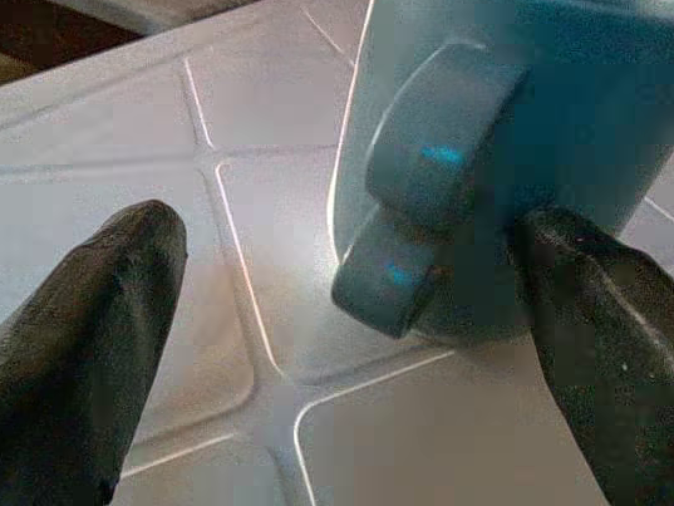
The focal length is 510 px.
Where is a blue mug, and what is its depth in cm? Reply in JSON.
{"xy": [521, 86], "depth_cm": 8.5}
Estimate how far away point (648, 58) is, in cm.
8.3
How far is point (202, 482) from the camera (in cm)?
9.2
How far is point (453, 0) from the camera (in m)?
0.089
